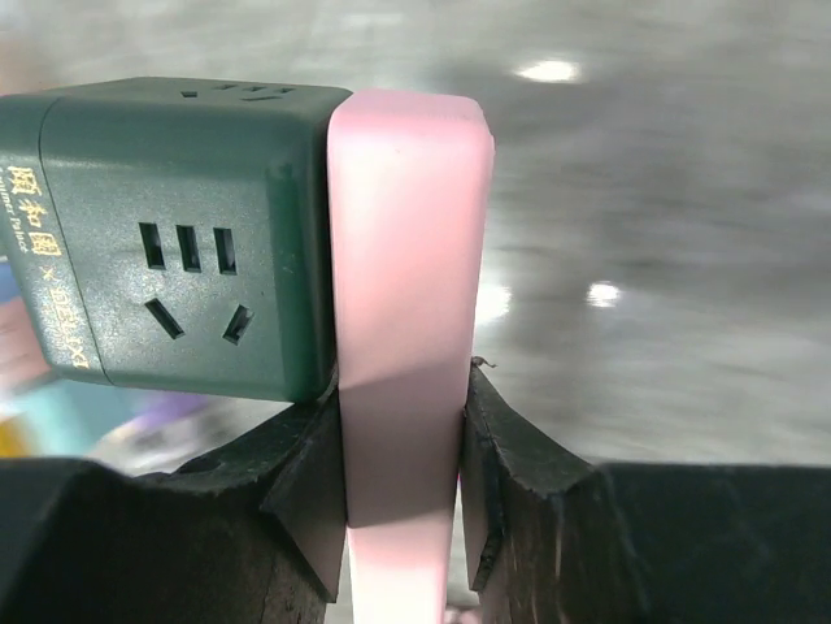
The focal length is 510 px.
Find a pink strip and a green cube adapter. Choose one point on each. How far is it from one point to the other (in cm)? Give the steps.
Pink strip: at (410, 155), depth ≈ 8.2 cm
Green cube adapter: at (165, 221), depth ≈ 8.4 cm
Gap in the image plane ≈ 4.2 cm
Depth gap = 8.4 - 8.2 = 0.2 cm
Distance = √(gap in the image plane² + depth gap²) = √(4.2² + 0.2²) = 4.2 cm
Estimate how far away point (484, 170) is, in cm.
8.4
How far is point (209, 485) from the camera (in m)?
0.06
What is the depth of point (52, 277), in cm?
9.0
